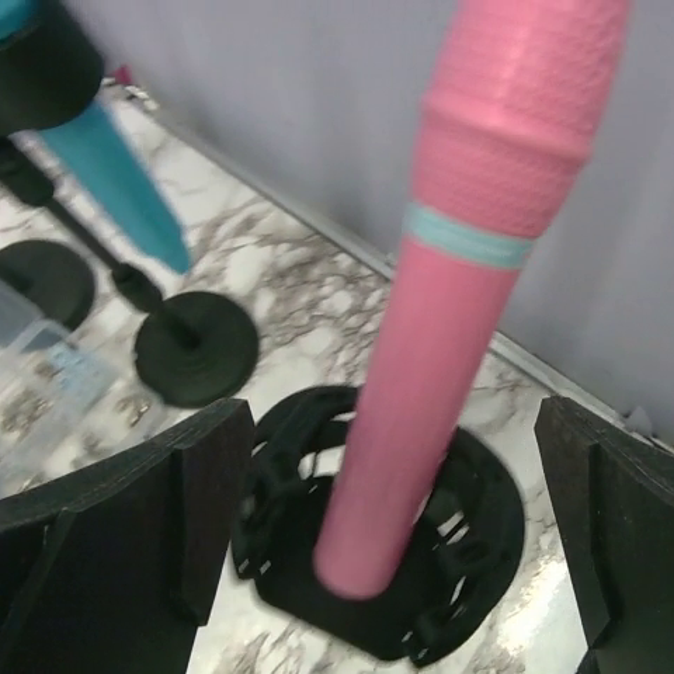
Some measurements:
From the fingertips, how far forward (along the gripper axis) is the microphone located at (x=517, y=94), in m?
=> ~0.035 m
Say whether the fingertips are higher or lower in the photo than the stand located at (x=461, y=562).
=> higher
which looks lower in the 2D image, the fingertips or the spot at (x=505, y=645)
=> the spot at (x=505, y=645)
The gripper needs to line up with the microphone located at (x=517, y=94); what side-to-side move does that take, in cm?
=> 2.8 cm to the right
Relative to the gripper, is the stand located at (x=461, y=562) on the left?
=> no
